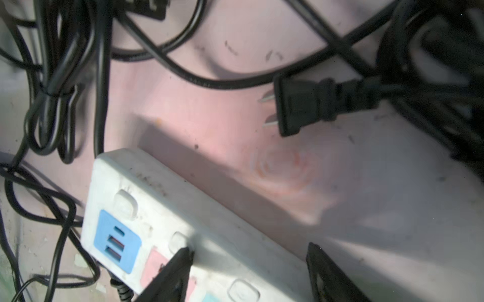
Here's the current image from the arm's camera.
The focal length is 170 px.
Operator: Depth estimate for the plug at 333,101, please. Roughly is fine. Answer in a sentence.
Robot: The depth of the plug at 333,101 is 74 mm.
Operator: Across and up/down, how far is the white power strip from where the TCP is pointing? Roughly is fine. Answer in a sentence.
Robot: Along its own axes, the gripper should go toward the white power strip by 53 mm to the left and 17 mm up.
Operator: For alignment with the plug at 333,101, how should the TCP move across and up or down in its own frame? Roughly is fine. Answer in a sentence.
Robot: Aligning the claw with the plug at 333,101 in the gripper frame takes 38 mm to the right and 75 mm up.
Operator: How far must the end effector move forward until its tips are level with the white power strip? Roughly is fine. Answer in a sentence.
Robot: To be level with the white power strip, the gripper must still advance 8 mm.
